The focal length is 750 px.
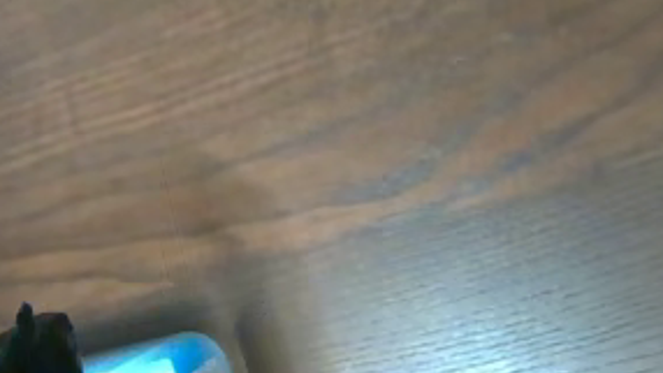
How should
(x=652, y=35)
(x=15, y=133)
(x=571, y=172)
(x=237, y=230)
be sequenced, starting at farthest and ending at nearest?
(x=15, y=133), (x=237, y=230), (x=571, y=172), (x=652, y=35)

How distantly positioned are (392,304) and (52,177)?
0.189 meters

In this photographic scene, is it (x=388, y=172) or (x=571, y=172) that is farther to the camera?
(x=388, y=172)

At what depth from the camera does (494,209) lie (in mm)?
321

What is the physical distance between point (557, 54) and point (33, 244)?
285 millimetres

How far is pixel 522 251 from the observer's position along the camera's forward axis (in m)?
0.319

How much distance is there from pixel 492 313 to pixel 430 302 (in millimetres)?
28

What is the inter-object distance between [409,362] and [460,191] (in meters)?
0.082

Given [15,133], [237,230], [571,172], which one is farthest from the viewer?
[15,133]

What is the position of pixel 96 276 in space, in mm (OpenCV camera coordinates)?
(-116, 44, 409)

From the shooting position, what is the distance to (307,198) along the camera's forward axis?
35.6cm

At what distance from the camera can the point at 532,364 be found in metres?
0.326

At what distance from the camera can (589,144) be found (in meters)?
0.301

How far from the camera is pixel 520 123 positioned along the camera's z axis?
0.311 m

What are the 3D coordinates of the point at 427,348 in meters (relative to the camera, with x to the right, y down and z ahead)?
(0.044, 0.072, 0.343)

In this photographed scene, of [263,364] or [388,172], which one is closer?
[388,172]

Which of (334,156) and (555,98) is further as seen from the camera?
(334,156)

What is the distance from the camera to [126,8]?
1.240 ft

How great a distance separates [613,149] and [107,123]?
244 mm

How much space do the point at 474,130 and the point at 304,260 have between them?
10.1 centimetres

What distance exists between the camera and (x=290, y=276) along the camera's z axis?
365 millimetres

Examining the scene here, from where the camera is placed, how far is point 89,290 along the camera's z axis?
1.349 feet

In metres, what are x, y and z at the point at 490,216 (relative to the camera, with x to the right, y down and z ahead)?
(0.069, 0.013, 0.323)
